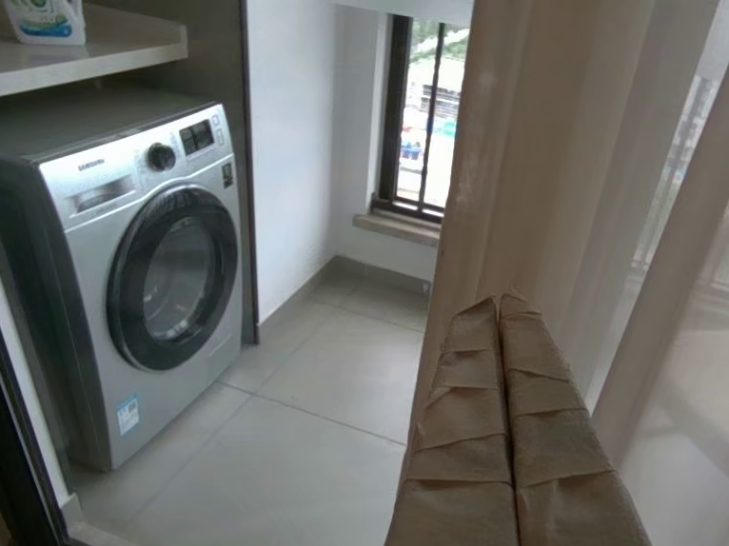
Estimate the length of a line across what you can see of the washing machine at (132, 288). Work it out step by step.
Physical span ≈ 84.0 cm
Endpoints: (90, 89), (162, 428)
Apparent span = √((162 - 90)² + (428 - 89)²) = 347 px
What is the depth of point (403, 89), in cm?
214.5
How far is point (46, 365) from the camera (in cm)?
135.4
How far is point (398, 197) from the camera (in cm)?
236.5
